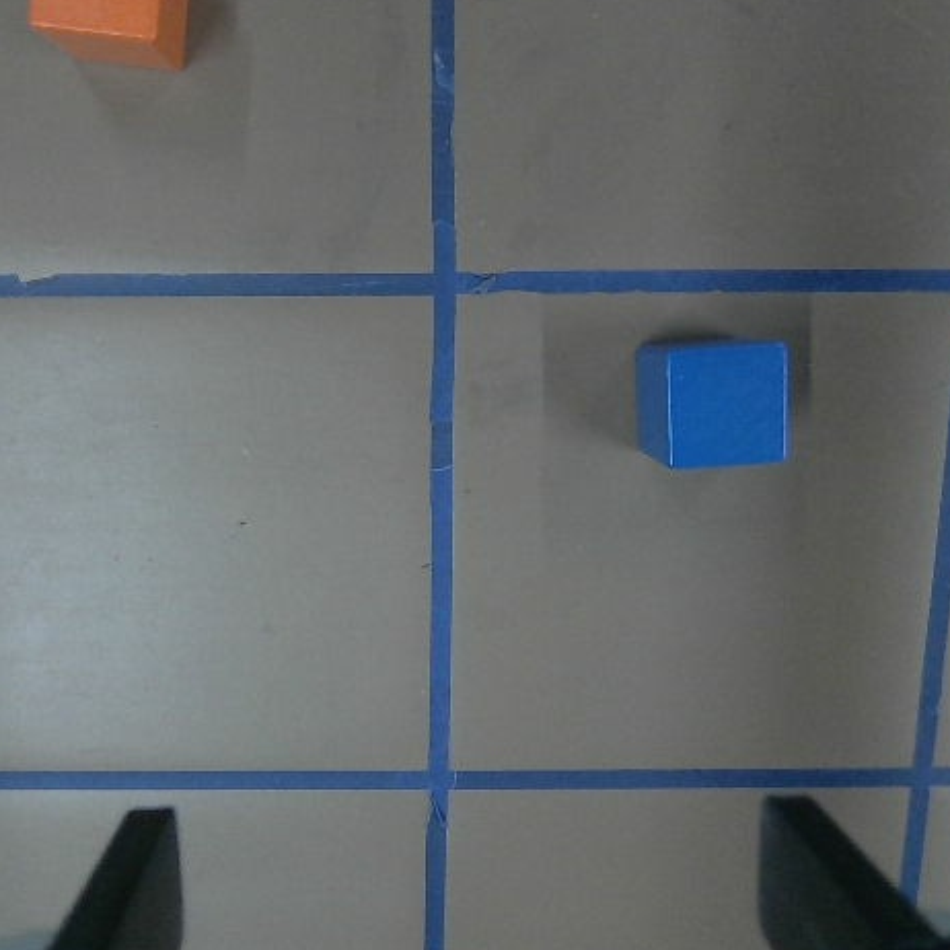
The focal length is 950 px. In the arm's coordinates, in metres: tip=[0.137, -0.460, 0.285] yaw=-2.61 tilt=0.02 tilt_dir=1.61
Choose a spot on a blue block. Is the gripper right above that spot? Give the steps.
Blue block: pixel (710, 397)
Spot straight below the gripper: (427, 533)
Gap right in the image ~ 0.114 m
Gap up in the image ~ 0.064 m
Image right, in the arm's axes = (cos(yaw), sin(yaw)) = (cos(-2.61), sin(-2.61)) = (-0.862, -0.507)
Image up, in the arm's axes = (-sin(yaw), cos(yaw)) = (0.507, -0.862)
Move = gap right * image right + gap up * image up = 0.114 * (-0.862, -0.507) + 0.064 * (0.507, -0.862) = (-0.066, -0.113) m
Goal = tip + move = (0.137, -0.460) + (-0.066, -0.113) = (0.071, -0.573) m
Distance to move = sqrt((-0.066)**2 + (-0.113)**2) = 0.131 m
Lined up (within 0.02 m)? 0.131 >= 0.02, so no
